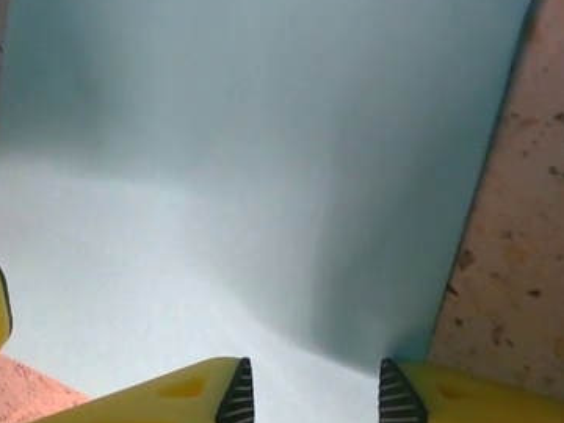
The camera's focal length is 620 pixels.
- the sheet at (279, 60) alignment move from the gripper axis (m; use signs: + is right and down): (-0.006, -0.047)
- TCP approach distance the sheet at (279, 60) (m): 0.015
